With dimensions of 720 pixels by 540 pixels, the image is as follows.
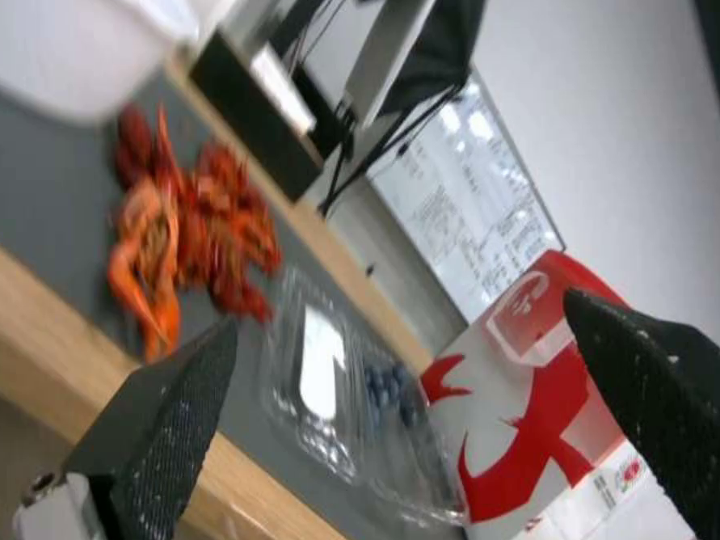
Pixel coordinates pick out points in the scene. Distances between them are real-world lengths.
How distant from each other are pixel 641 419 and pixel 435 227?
2.887 meters

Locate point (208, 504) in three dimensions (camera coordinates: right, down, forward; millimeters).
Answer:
(-81, 95, 209)

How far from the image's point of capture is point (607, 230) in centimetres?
281.7

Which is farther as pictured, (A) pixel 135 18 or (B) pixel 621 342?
(A) pixel 135 18

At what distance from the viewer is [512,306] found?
1.851ft

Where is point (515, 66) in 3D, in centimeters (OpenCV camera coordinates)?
(99.4, -97.2, 249.8)

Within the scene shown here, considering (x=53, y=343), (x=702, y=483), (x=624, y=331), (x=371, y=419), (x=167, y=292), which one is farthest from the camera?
(x=371, y=419)

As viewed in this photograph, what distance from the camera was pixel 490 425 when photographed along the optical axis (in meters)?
0.503

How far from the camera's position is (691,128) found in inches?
102.93

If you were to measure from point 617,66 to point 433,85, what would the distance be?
1879 millimetres

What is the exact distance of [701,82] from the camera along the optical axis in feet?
8.282

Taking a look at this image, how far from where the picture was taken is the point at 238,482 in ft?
0.752

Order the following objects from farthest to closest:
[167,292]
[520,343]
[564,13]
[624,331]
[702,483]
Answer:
1. [564,13]
2. [520,343]
3. [167,292]
4. [624,331]
5. [702,483]

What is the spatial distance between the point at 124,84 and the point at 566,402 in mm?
497

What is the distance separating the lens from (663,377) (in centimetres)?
7.8

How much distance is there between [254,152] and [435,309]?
2883 mm

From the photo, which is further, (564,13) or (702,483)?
(564,13)

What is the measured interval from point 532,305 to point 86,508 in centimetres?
55.0

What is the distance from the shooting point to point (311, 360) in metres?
0.399

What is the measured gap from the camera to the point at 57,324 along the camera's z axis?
7.40 inches

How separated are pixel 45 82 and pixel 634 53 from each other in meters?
3.113

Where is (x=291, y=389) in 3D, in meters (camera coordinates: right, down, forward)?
(-0.059, 0.077, 0.335)

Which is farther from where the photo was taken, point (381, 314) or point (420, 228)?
point (420, 228)
